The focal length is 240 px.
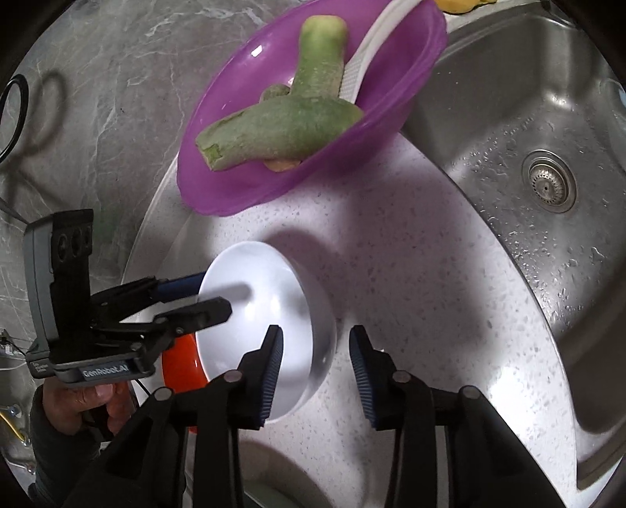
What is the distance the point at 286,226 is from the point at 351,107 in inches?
4.39

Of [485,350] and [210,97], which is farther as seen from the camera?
[210,97]

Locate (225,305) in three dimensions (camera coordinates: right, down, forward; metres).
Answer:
(-0.057, 0.034, 0.146)

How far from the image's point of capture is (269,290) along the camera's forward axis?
0.165 metres

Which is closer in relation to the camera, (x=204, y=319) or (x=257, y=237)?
(x=204, y=319)

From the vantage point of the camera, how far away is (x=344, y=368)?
148 mm

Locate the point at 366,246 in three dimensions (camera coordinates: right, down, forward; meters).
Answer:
(0.038, -0.005, 0.154)

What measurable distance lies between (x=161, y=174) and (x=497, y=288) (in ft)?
1.182

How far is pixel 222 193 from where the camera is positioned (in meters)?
0.139

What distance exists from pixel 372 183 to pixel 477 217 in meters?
0.078

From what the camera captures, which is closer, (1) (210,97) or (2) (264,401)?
(2) (264,401)

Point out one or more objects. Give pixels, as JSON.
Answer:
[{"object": "grey marble wall", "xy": [98, 97]}, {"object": "orange bowl", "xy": [180, 367]}, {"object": "steel sink", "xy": [540, 187]}]

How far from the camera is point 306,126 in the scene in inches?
4.43

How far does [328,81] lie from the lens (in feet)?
0.428

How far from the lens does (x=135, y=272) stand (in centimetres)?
33.3

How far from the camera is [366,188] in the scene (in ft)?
0.522

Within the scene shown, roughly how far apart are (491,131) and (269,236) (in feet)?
1.202

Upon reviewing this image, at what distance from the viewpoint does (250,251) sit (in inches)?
5.52
